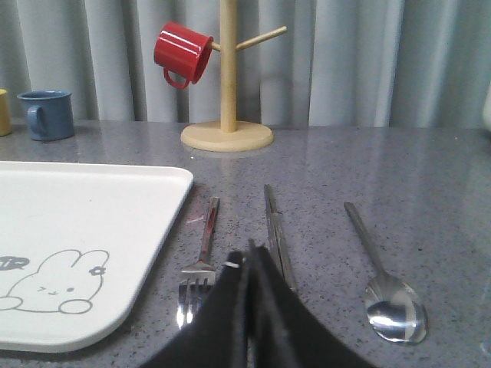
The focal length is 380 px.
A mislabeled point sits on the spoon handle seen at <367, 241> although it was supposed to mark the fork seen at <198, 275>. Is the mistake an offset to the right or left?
Right
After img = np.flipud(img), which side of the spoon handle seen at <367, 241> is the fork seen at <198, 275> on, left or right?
Left
